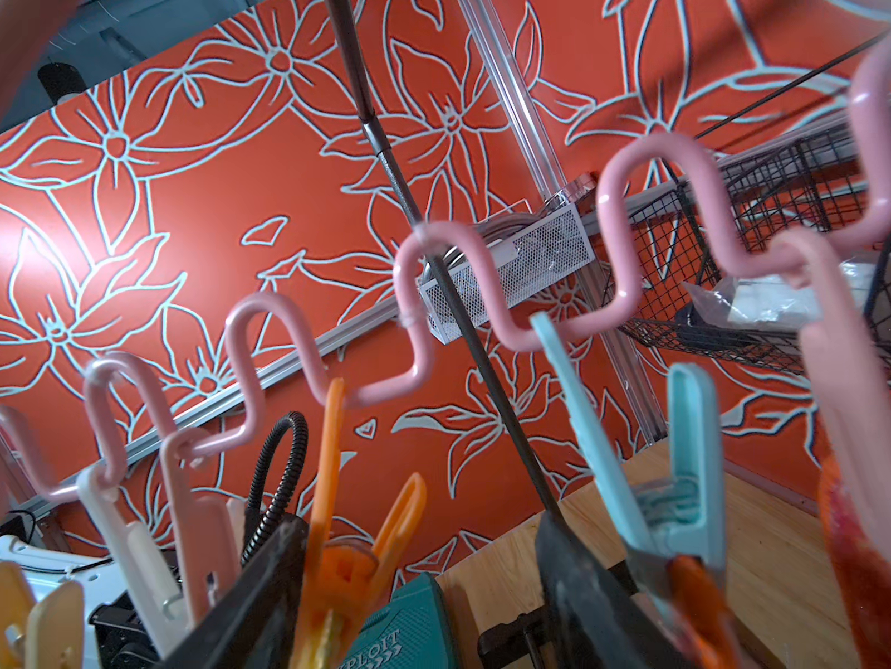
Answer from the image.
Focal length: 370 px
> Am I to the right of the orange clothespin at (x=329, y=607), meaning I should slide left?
yes
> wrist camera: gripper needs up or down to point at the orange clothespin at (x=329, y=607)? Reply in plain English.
In the picture, down.
